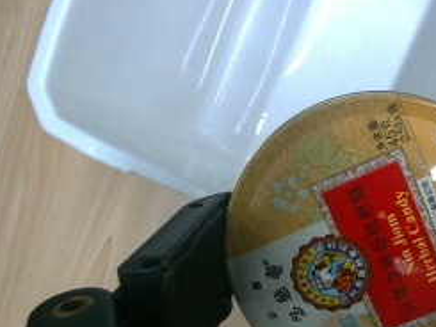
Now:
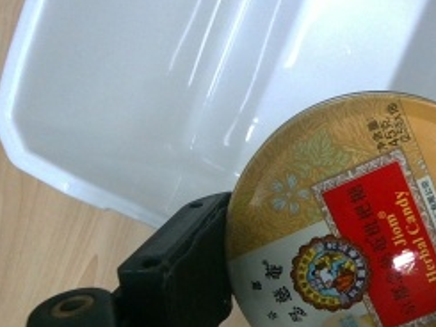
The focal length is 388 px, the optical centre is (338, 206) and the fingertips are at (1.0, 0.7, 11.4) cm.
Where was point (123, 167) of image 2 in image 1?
[144, 142]
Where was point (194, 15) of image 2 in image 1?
[207, 16]
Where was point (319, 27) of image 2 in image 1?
[328, 27]
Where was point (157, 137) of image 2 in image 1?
[174, 122]
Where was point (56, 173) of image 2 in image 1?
[84, 138]
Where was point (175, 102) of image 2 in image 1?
[188, 96]
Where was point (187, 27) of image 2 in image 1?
[200, 27]
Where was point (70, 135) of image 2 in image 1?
[95, 108]
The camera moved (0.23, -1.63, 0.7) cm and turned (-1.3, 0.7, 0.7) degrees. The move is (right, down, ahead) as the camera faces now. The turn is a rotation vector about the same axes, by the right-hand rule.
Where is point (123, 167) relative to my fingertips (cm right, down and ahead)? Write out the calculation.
Match in image 1: (144, 142)
Lens distortion: small
Without the rotation = (144, 142) rotated by (1.3, -0.7, -0.7) degrees = (136, 135)
Parallax in y = 135 - 167 = -32 px
Pixels from centre = 135 - 206 = -71 px
Depth = (focal length × move down - pixels from centre × move ahead) / parallax = (388 × (-1.63) - (-71) × 0.7) / (-32) = (-632.44 - (-49.7)) / (-32) = -582.74 / (-32) = 18.2 cm
Right of the camera = (x - centre x) × depth / focal length = (123 - 338) × 18.2 / 388 = -10.1 cm
Down from the camera = (y - centre y) × depth / focal length = (167 - 206) × 18.2 / 388 = -1.8 cm
Offset = (right, down, depth) - fingertips = (-10.1, -1.8, 18.2) - (1.0, 0.7, 11.4) = (-11.1, -2.5, 6.8) cm
Between the fingers? no
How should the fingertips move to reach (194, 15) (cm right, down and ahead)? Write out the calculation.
Match in image 1: (207, 16)
Lens distortion: small
Without the rotation = (207, 16) rotated by (1.3, -0.7, -0.7) degrees = (198, 6)
Parallax in y = 6 - 15 = -9 px, too small to triangulate
Depth ≈ 24.4 cm
Right of the camera ≈ -9.1 cm
Down from the camera ≈ -12.2 cm
Offset = (right, down, depth) - fingertips = (-9.1, -12.2, 24.4) - (1.0, 0.7, 11.4) = (-10.1, -12.9, 13.0) cm
Between the fingers? no
